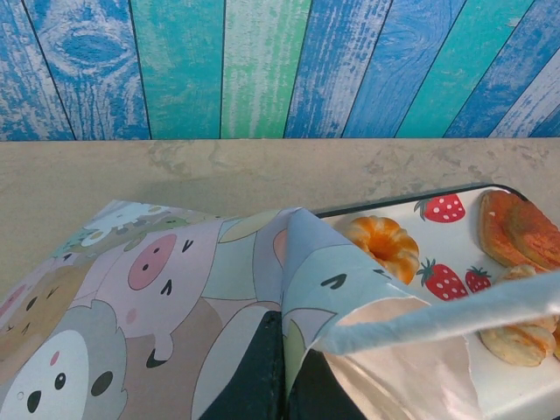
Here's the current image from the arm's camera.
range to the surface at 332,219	40.8 cm
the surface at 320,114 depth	49.8 cm
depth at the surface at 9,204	36.3 cm
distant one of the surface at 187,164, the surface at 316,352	the surface at 187,164
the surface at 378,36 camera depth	42.0 cm
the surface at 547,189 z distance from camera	53.0 cm
